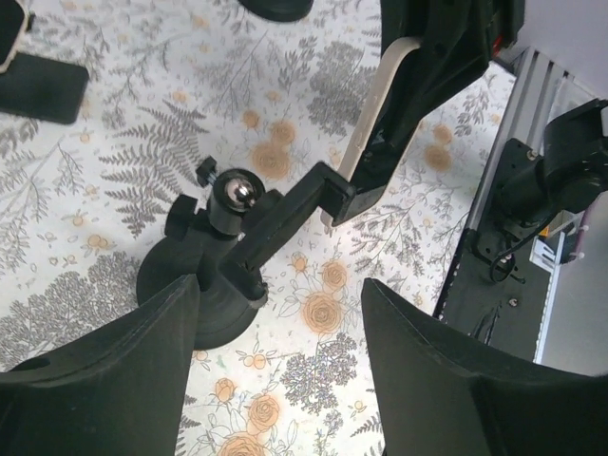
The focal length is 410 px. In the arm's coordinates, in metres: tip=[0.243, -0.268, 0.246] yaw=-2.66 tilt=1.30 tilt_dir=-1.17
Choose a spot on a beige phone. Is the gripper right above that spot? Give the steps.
Beige phone: at (405, 45)
Going straight down, the gripper lands at: (260, 306)
Error right in the image ≈ 0.078 m
Error up in the image ≈ 0.157 m
Image right, in the arm's axes = (cos(yaw), sin(yaw)) = (cos(-2.66), sin(-2.66)) = (-0.886, -0.463)
Image up, in the arm's axes = (-sin(yaw), cos(yaw)) = (0.463, -0.886)
Move = error right · image right + error up · image up = 0.078 · (-0.886, -0.463) + 0.157 · (0.463, -0.886) = (0.004, -0.175) m
New position = tip + move = (0.243, -0.268) + (0.004, -0.175) = (0.247, -0.443) m
Length of the move = √(0.004² + (-0.175)²) = 0.175 m
Lined up (within 0.02 m)? 0.175 ≥ 0.02, so no
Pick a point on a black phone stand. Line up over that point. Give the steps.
Black phone stand: at (35, 90)
Going straight down, the gripper lands at: (260, 306)
Error right in the image ≈ -0.193 m
Error up in the image ≈ 0.244 m
Image right, in the arm's axes = (cos(yaw), sin(yaw)) = (cos(-2.66), sin(-2.66)) = (-0.886, -0.463)
Image up, in the arm's axes = (-sin(yaw), cos(yaw)) = (0.463, -0.886)
Move = error right · image right + error up · image up = -0.193 · (-0.886, -0.463) + 0.244 · (0.463, -0.886) = (0.284, -0.127) m
New position = tip + move = (0.243, -0.268) + (0.284, -0.127) = (0.527, -0.395) m
Length of the move = √(0.284² + (-0.127)²) = 0.311 m
Lined up before the move (within 0.02 m)? 0.311 ≥ 0.02, so no
